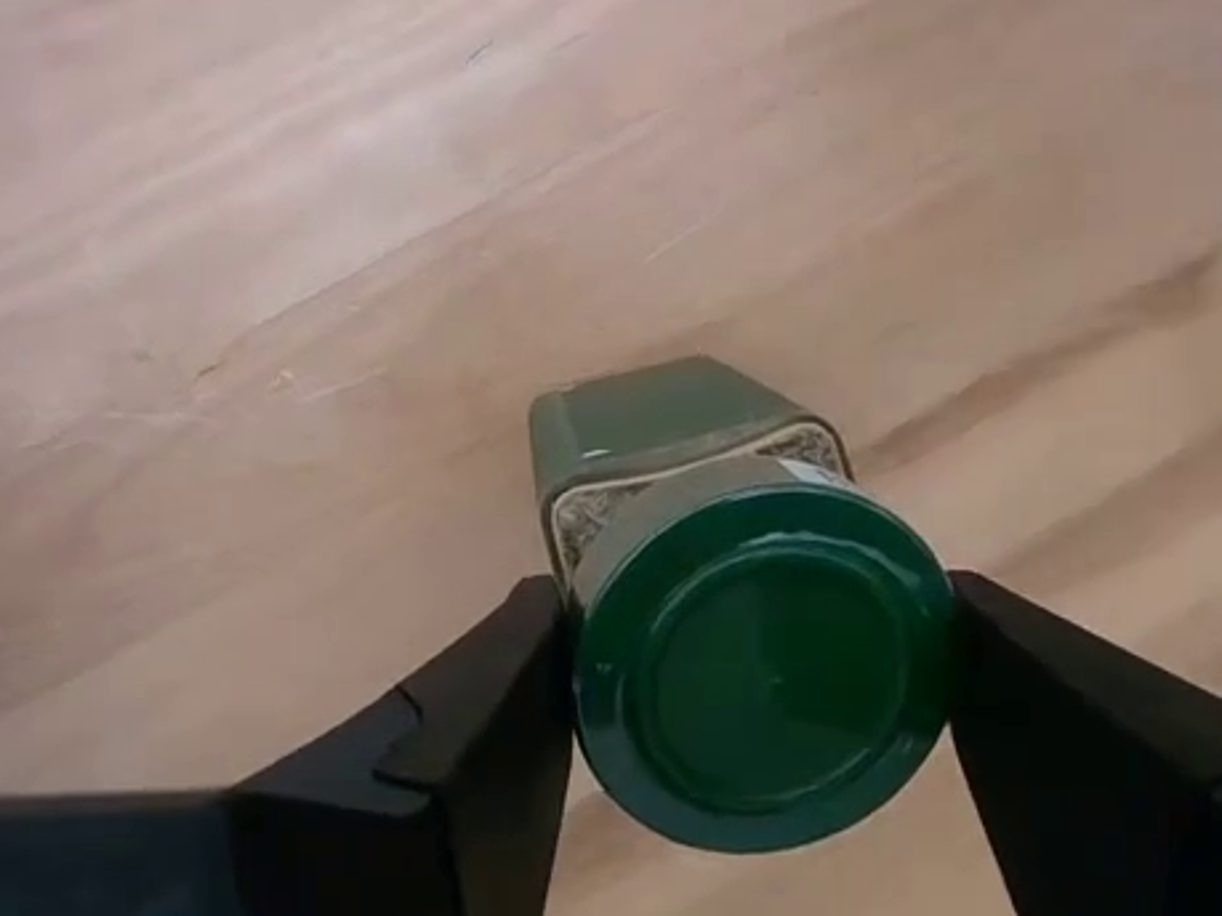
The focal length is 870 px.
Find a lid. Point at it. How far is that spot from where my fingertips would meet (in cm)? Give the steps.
Where the fingertips would meet: at (744, 620), depth ≈ 11.0 cm
Lid: at (760, 661), depth ≈ 8.9 cm
Forward = object depth - fingertip depth = 8.9 - 11.0 = -2.1 cm
Right of the fingertips ≈ 0.0 cm
Down from the fingertips ≈ 0.1 cm
Total distance = sqrt(forward^2 + right^2 + down^2) = sqrt((-2.1)^2 + 0.0^2 + 0.1^2) = 2.1 cm
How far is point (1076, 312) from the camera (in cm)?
22.1
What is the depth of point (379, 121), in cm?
17.9
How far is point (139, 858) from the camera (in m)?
0.036
